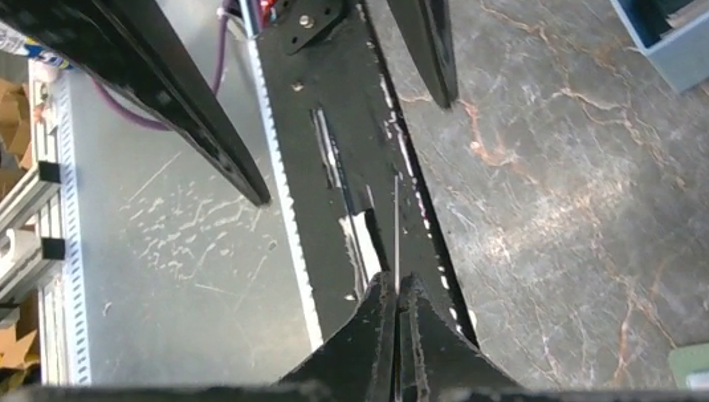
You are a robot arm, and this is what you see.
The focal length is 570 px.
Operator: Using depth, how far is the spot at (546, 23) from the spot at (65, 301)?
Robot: Around 63.7 centimetres.
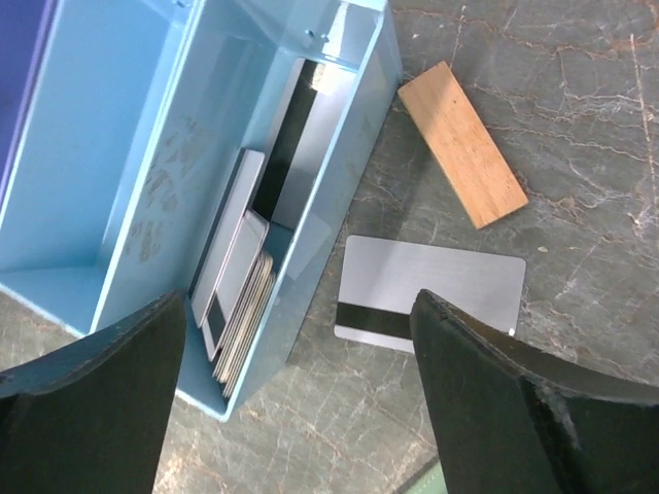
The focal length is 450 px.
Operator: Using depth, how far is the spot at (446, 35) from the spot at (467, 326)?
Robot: Around 16.4 centimetres.
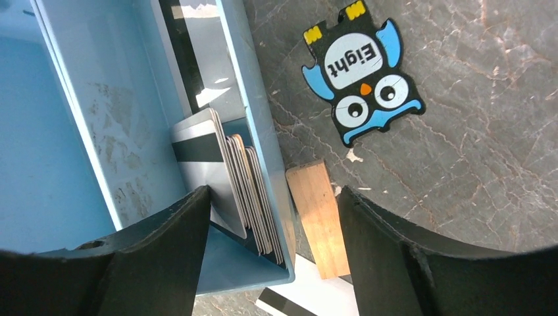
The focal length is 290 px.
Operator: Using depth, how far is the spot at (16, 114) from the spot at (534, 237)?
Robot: Around 32.0 centimetres.
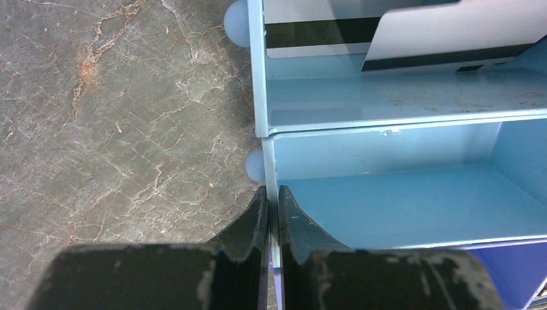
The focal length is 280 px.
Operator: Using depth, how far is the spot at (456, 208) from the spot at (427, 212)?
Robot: Around 1.9 centimetres.
